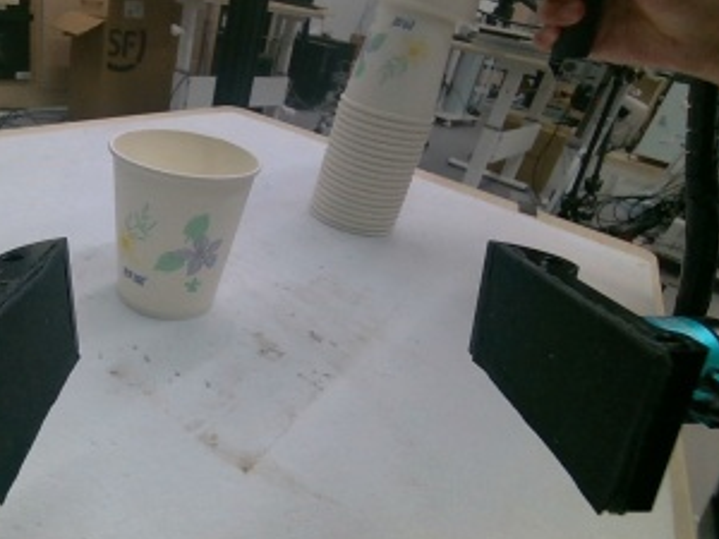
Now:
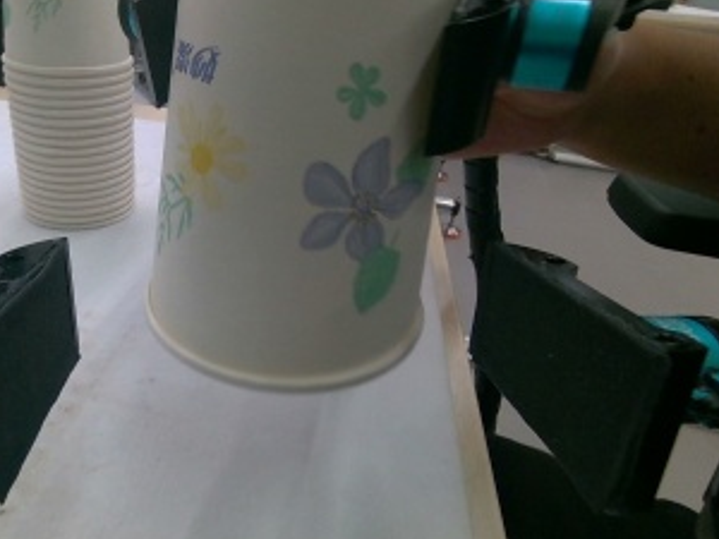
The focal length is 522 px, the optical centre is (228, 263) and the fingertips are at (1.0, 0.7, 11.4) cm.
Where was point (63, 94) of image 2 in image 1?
[381, 131]
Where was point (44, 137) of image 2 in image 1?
[355, 159]
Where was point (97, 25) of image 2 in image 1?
[424, 90]
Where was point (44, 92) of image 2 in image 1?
[368, 127]
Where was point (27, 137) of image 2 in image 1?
[341, 156]
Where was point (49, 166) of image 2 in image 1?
[350, 180]
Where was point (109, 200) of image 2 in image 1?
[383, 217]
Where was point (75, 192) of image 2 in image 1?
[363, 205]
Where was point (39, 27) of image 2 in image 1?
[384, 82]
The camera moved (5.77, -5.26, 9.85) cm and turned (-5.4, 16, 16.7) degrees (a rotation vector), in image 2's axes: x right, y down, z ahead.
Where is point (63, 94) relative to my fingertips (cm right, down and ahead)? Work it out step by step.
Match in image 1: (381, 131)
Lens distortion: small
Corrected for the turn = (381, 131) rotated by (5.4, -16, -16.7) degrees = (184, 65)
Parallax in x = 184 - 63 = 121 px
Pixels from centre = 184 - 228 = -44 px
Depth = (focal length · move right - pixels from centre · move ahead) / parallax = (522 · 5.77 - (-44) · 9.85) / 121 = (3011.94 - (-433.4)) / 121 = 3445.34 / 121 = 28.5 cm
Right of the camera = (x - centre x) · depth / focal length = (63 - 228) · 28.5 / 522 = -9.0 cm
Down from the camera = (y - centre y) · depth / focal length = (94 - 263) · 28.5 / 522 = -9.2 cm
From the fingertips = (right, down, depth) - fingertips = (-9.0, -9.2, 28.5) - (1.0, 0.7, 11.4) = (-10.0, -9.9, 17.1) cm
Between the fingers? no
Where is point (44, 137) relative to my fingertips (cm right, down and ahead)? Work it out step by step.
Match in image 1: (355, 159)
Lens distortion: small
Corrected for the turn = (355, 159) rotated by (5.4, -16, -16.7) degrees = (168, 98)
Parallax in x = 168 - 44 = 124 px
Pixels from centre = 168 - 228 = -60 px
Depth = (focal length · move right - pixels from centre · move ahead) / parallax = (522 · 5.77 - (-60) · 9.85) / 124 = (3011.94 - (-591)) / 124 = 3602.94 / 124 = 29.1 cm
Right of the camera = (x - centre x) · depth / focal length = (44 - 228) · 29.1 / 522 = -10.3 cm
Down from the camera = (y - centre y) · depth / focal length = (137 - 263) · 29.1 / 522 = -7.0 cm
From the fingertips = (right, down, depth) - fingertips = (-10.3, -7.0, 29.1) - (1.0, 0.7, 11.4) = (-11.3, -7.7, 17.7) cm
Between the fingers? no
